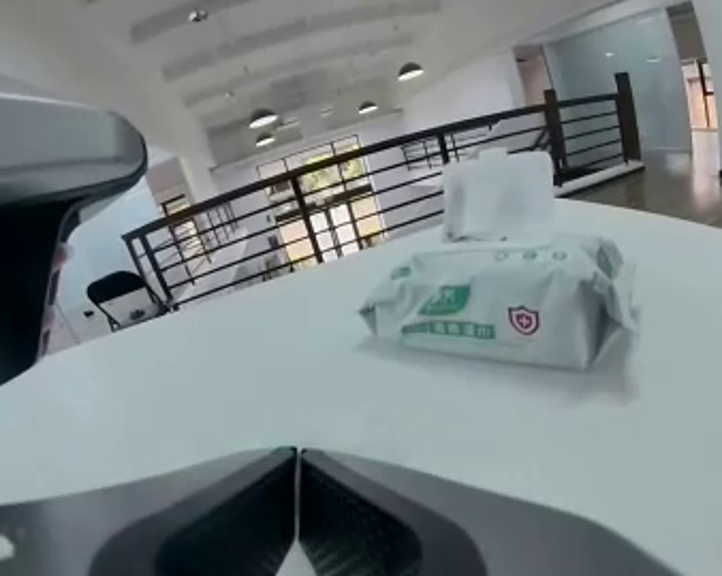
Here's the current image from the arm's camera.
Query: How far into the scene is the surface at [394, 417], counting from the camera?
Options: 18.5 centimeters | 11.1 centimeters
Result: 18.5 centimeters
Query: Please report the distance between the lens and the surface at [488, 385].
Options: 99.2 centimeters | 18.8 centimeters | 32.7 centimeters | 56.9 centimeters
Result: 18.8 centimeters
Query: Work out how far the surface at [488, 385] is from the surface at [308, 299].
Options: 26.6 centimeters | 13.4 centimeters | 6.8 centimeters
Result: 26.6 centimeters
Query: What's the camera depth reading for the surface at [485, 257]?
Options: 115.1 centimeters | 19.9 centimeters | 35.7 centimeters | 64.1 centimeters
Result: 19.9 centimeters
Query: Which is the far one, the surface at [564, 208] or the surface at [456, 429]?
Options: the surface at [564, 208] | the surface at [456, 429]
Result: the surface at [564, 208]
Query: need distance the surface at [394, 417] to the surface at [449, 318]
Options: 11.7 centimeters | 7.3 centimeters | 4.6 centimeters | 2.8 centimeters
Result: 7.3 centimeters
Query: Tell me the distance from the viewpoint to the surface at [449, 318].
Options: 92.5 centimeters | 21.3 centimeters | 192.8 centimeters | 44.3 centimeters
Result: 21.3 centimeters
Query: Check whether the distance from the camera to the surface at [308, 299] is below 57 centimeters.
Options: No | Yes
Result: Yes
